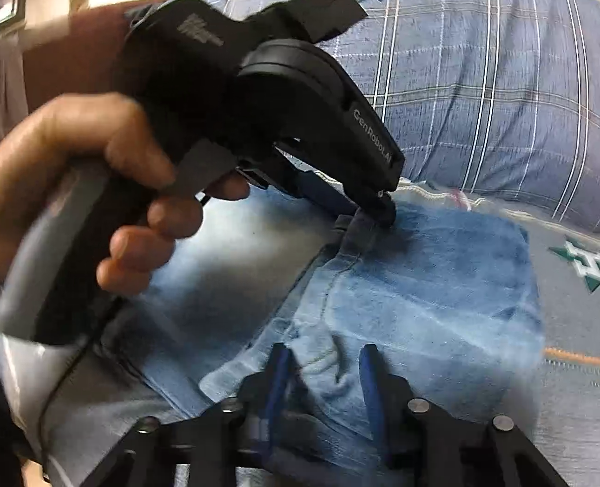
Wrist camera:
Is the separation between the point at 372,57 and the camera under 660 millimeters? Reply YES or NO.
=> YES
I'd like the distance from the camera to the point at 456,48.
=> Maybe 279 millimeters.
what is distance of the point at 379,226 to the camera
=> Maybe 183 millimeters.
